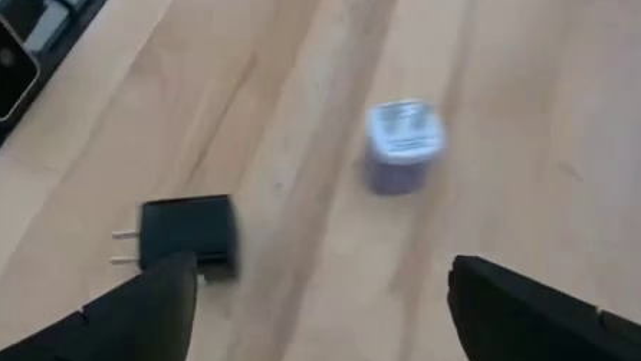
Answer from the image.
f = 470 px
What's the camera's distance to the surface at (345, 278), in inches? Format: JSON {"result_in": 8.1}
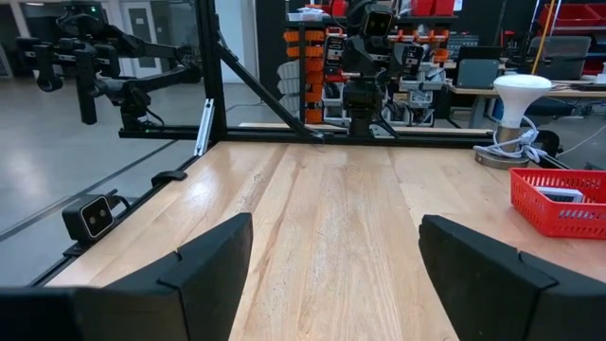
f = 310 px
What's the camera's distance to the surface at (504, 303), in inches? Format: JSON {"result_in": 2.6}
